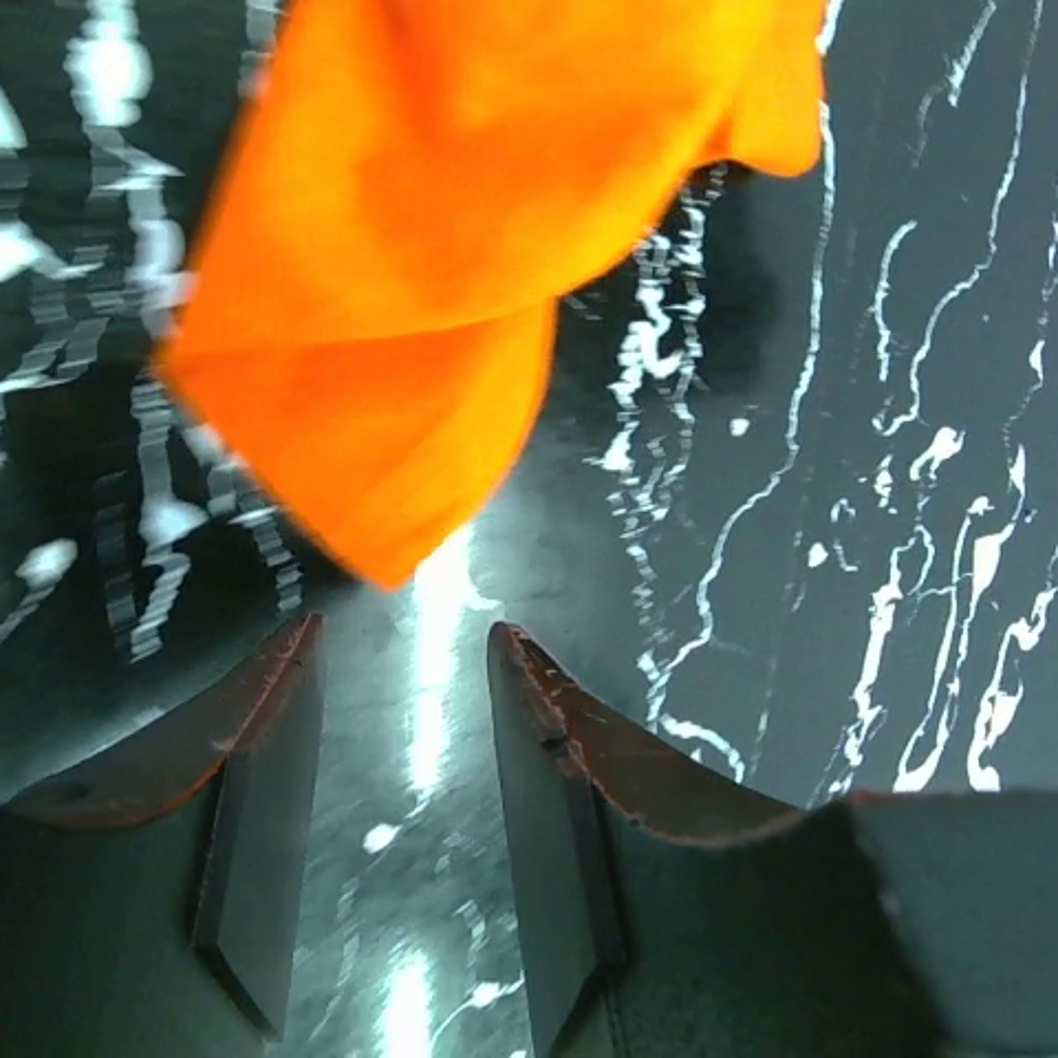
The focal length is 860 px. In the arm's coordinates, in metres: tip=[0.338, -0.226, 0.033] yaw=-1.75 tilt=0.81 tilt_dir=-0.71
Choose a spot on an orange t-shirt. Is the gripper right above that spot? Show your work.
Orange t-shirt: pixel (446, 164)
Spot straight below the gripper: (353, 615)
Gap right in the picture ≈ 0.005 m
Gap up in the picture ≈ 0.079 m
Picture right, in the arm's axes = (cos(yaw), sin(yaw)) = (cos(-1.75), sin(-1.75)) = (-0.178, -0.984)
Picture up, in the arm's axes = (-sin(yaw), cos(yaw)) = (0.984, -0.178)
Move = gap right · picture right + gap up · picture up = 0.005 · (-0.178, -0.984) + 0.079 · (0.984, -0.178) = (0.077, -0.019) m
New position = tip + move = (0.338, -0.226) + (0.077, -0.019) = (0.415, -0.245) m
Length of the move = √(0.077² + (-0.019)²) = 0.079 m
Lined up (within 0.02 m)? 0.079 ≥ 0.02, so no
